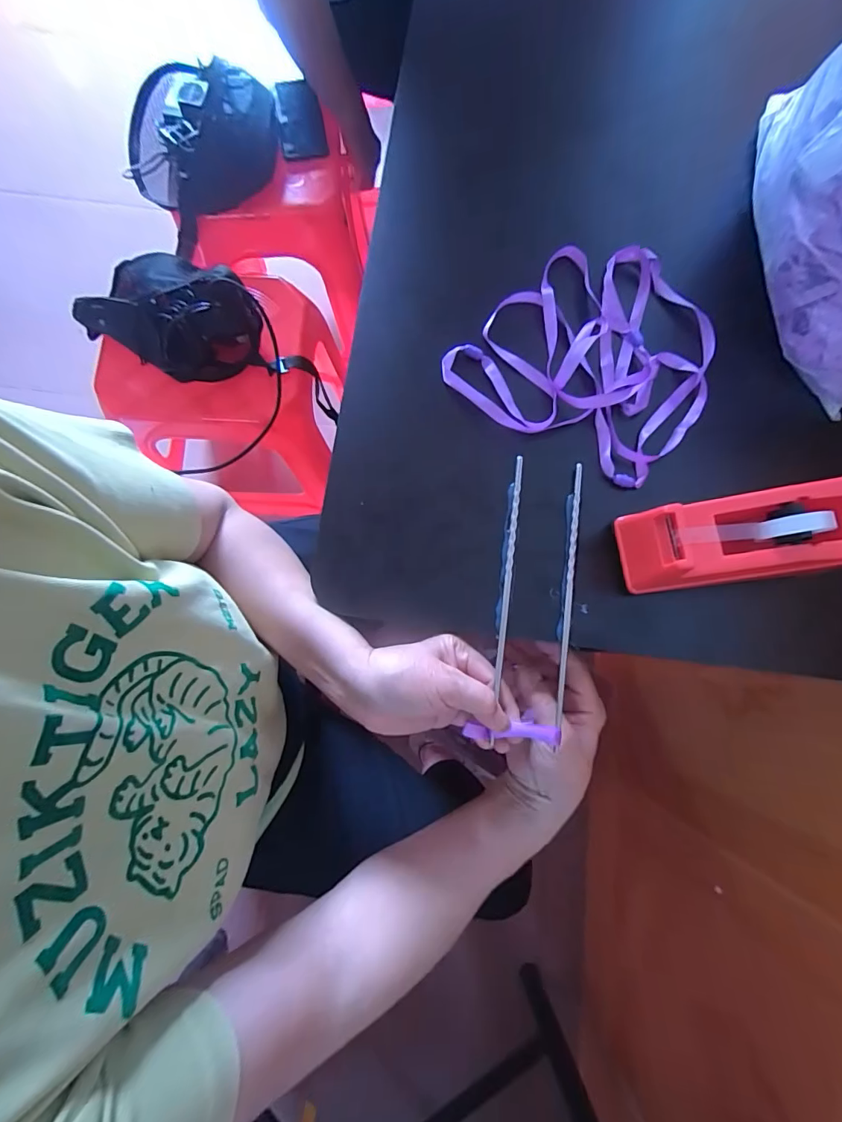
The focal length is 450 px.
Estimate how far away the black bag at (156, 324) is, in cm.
64.8
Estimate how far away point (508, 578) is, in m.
0.344
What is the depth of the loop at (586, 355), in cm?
38.4
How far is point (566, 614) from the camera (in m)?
0.347
